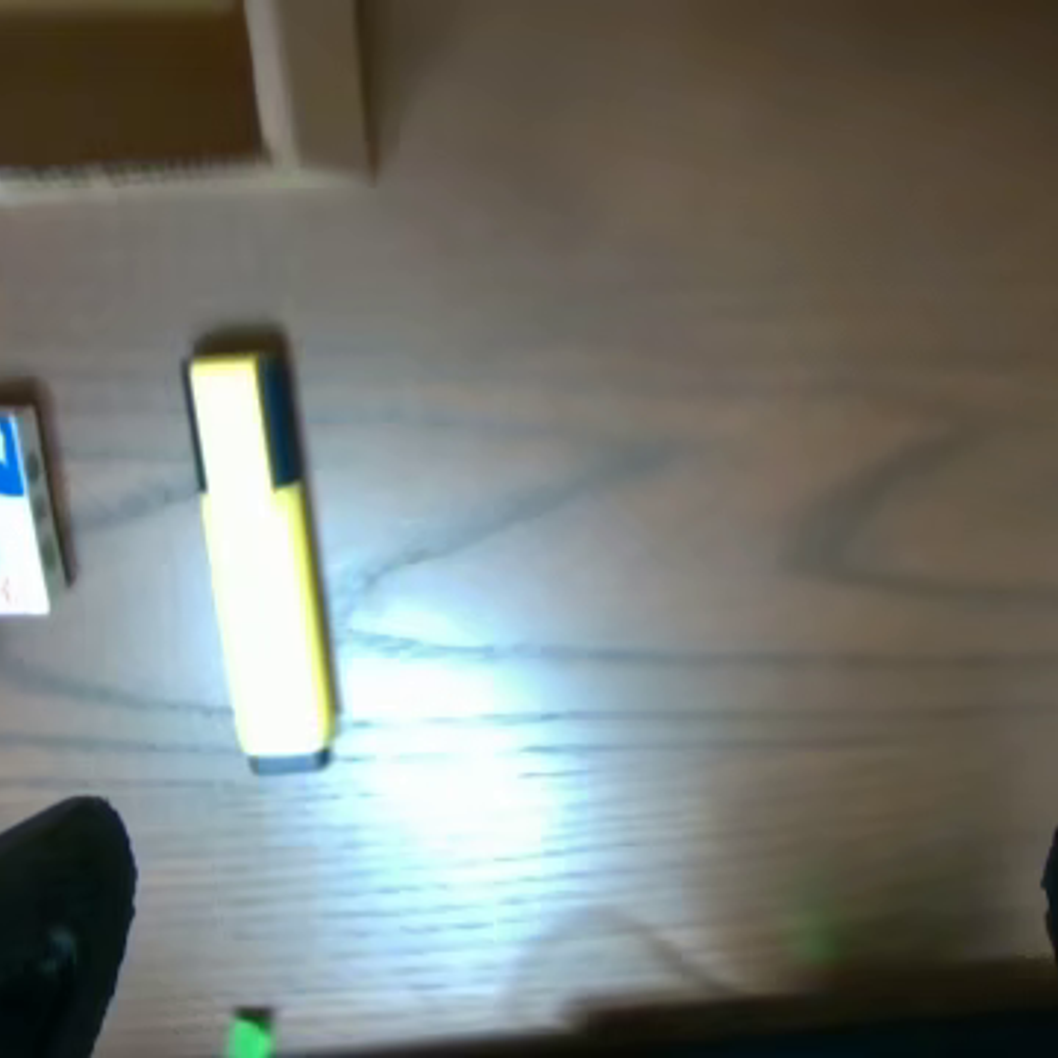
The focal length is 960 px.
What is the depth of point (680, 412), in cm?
25.5
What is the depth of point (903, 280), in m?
0.250
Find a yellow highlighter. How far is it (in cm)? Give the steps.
Pixel: (257, 518)
Opposite edges: (234, 355), (293, 771)
Size in the image = √((293 - 234)² + (771 - 355)²) = 420 px
Actual size ≈ 11.3 cm
Depth = focal length · actual size / size in the image = 960 · 11.3 / 420 = 25.8 cm
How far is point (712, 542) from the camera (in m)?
0.268
